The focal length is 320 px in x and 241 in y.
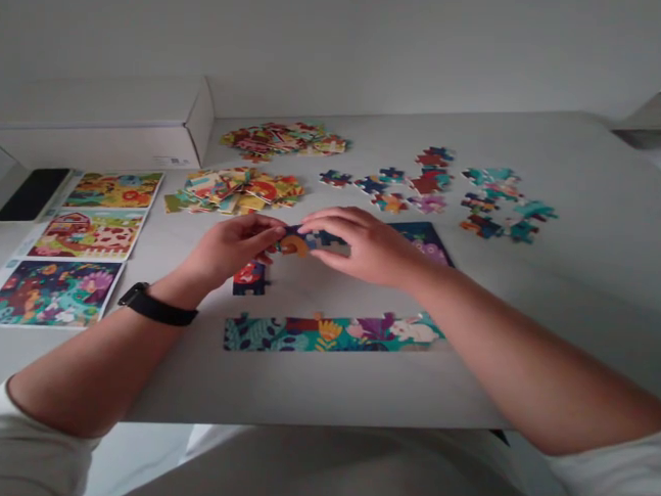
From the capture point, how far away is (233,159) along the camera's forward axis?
23.54 inches

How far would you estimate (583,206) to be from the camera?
0.620 m

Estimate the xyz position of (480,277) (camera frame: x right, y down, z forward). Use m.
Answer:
(0.201, 0.050, 0.512)

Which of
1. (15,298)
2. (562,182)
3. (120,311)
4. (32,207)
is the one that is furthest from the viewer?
(562,182)

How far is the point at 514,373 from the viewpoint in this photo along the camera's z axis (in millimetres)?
350

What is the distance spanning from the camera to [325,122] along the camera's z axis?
27.10 inches

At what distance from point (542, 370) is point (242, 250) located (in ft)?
1.005

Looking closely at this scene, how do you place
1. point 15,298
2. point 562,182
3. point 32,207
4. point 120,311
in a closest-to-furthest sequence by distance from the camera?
point 120,311
point 15,298
point 32,207
point 562,182

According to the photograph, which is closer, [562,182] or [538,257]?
[538,257]

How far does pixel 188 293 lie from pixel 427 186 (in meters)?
0.463

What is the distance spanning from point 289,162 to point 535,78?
0.681 metres

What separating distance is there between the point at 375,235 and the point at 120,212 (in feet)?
1.395

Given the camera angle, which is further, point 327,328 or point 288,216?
point 288,216

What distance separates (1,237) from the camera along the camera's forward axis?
429 millimetres

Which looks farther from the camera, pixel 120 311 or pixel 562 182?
pixel 562 182

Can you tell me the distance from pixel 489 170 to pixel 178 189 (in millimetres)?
572

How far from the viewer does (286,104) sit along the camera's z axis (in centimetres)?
68.4

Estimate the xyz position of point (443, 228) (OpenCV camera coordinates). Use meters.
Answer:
(0.169, -0.043, 0.542)

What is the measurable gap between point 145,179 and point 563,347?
0.633 meters

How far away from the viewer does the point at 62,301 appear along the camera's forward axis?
0.391 m

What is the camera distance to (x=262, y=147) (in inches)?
23.82

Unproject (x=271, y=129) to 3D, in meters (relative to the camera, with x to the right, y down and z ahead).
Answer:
(-0.123, -0.331, 0.632)

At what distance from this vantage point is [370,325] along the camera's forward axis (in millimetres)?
438
